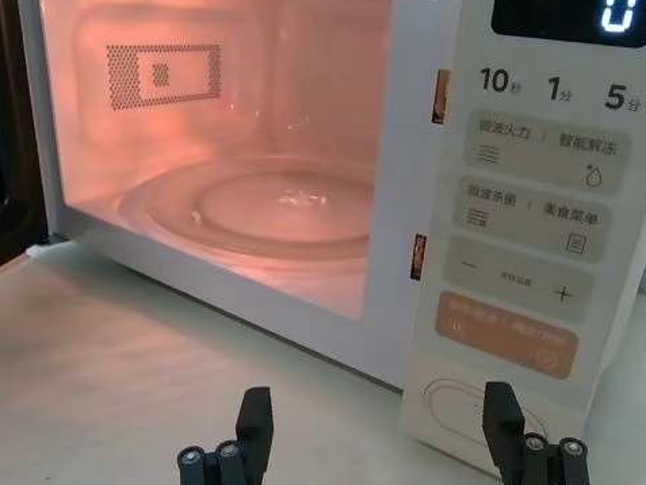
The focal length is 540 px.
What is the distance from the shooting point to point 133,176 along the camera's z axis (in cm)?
50.8

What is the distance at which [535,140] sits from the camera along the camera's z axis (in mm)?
195

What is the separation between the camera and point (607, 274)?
0.638ft

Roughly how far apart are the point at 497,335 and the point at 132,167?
39.6 cm

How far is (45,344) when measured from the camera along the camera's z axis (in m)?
0.356

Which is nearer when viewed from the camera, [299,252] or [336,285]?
[336,285]

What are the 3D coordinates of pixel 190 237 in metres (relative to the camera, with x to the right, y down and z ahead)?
(-0.097, -0.004, 0.399)

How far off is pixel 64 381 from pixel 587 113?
31.0 centimetres

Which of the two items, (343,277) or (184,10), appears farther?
(184,10)

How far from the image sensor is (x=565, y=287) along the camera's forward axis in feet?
0.673

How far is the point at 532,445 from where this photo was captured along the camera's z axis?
0.149m

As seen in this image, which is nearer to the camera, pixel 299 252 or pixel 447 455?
pixel 447 455

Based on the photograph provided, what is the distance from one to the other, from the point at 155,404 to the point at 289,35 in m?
0.457

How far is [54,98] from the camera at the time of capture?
16.76 inches

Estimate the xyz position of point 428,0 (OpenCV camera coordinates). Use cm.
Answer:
(4.1, -9.4, 20.2)

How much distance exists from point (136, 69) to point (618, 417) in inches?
18.76

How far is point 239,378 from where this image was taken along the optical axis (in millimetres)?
334

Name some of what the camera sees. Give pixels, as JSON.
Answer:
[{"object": "button", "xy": [478, 411]}]
